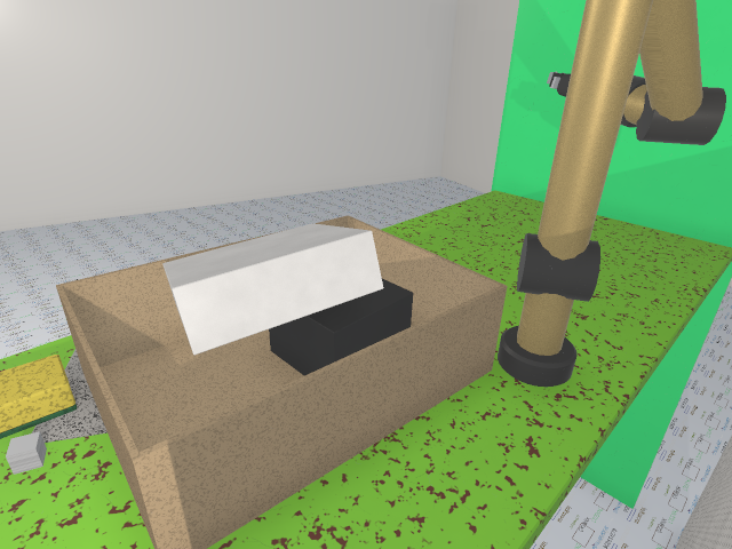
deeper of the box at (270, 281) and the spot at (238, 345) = The spot at (238, 345)
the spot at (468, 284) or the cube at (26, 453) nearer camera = The cube at (26, 453)
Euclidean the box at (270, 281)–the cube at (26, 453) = 27.5 cm
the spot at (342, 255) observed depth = 43.6 cm
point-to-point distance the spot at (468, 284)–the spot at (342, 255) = 19.4 cm
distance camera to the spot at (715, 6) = 87.2 cm
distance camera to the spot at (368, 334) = 52.1 cm
